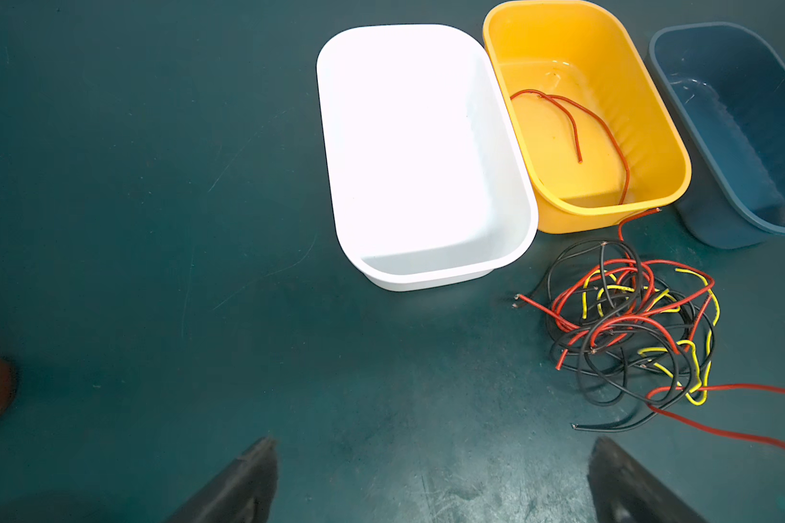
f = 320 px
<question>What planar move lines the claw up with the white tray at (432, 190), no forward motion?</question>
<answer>The gripper is lined up with the white tray at (432, 190) once it moves 0.2 in to the right and 0.5 in up.</answer>
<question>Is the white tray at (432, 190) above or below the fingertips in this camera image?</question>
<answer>In the camera image, the white tray at (432, 190) is above the fingertips.</answer>
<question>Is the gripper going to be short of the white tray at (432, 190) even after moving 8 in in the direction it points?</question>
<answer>Yes</answer>
